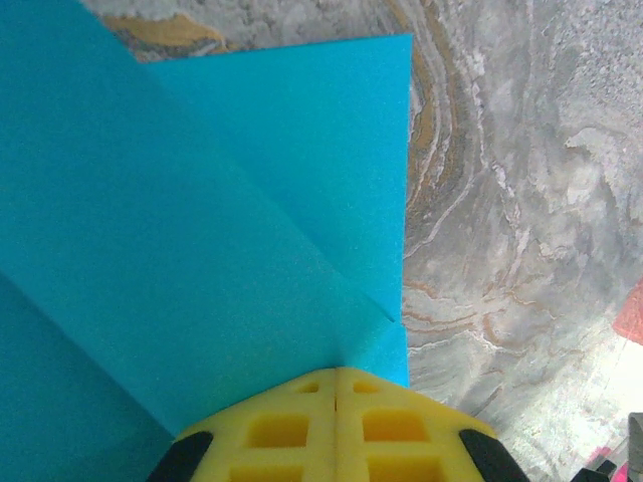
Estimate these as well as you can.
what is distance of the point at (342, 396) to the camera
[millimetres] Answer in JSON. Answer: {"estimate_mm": 75}
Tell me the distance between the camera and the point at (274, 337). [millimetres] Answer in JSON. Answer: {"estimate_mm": 76}
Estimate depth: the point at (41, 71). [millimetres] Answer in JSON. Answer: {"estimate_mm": 44}
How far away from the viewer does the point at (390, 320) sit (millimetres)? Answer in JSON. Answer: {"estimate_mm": 97}
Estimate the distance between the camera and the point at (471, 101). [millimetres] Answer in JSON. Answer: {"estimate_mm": 89}
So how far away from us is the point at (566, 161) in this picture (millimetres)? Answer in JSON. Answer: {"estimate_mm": 127}
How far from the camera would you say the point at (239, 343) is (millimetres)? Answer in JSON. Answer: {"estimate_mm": 72}
